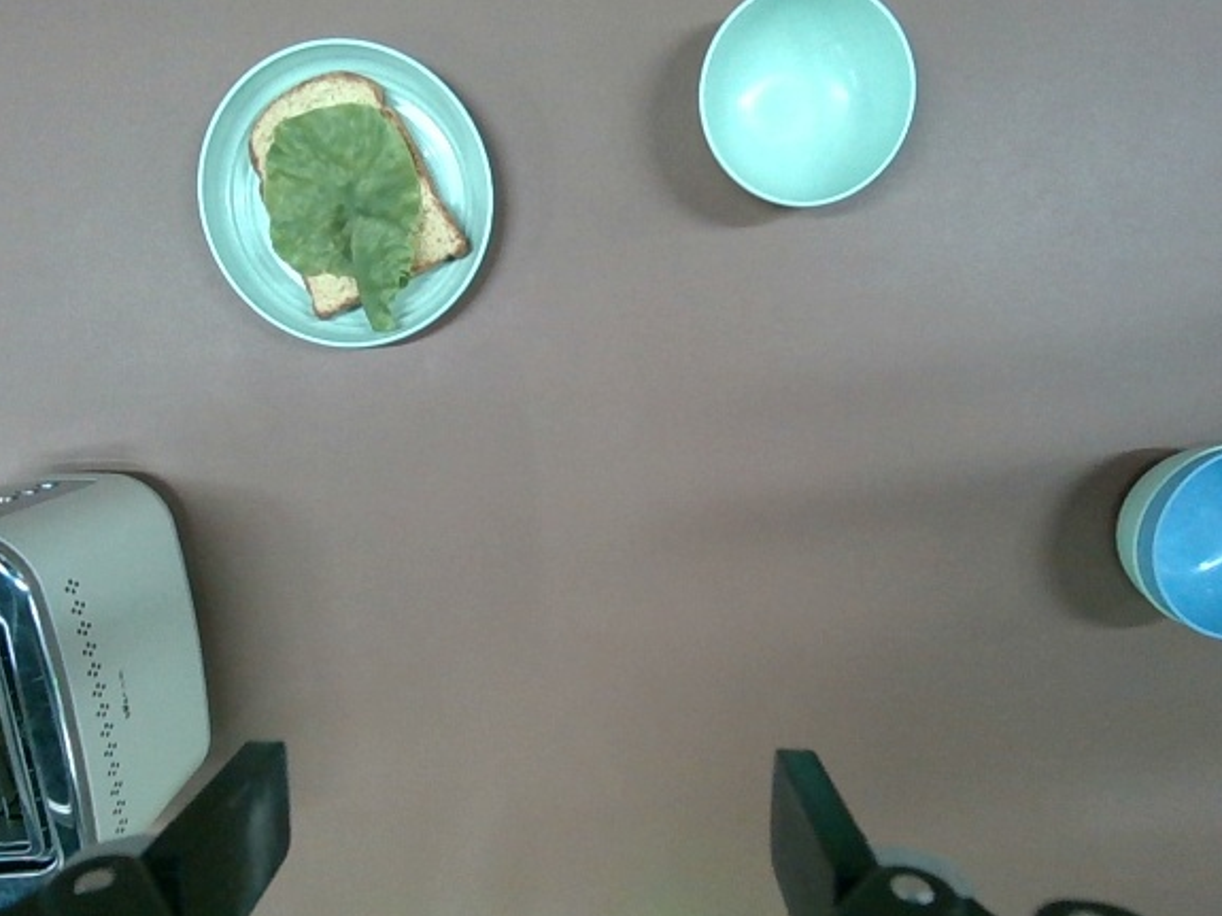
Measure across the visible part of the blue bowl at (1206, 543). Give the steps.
Real span: about 12.1 cm
Opposite edges: (1185, 451), (1185, 625)
Apparent span = 625 - 451 = 174 px
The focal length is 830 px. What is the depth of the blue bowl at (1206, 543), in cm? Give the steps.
Depth = focal length * real span / apparent span = 830 * 12.1 / 174 = 57.7 cm
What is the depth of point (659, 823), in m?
0.673
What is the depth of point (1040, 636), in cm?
63.9
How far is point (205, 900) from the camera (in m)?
0.119
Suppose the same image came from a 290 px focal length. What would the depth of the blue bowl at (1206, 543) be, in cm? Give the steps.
Depth = focal length * real span / apparent span = 290 * 12.1 / 174 = 20.2 cm
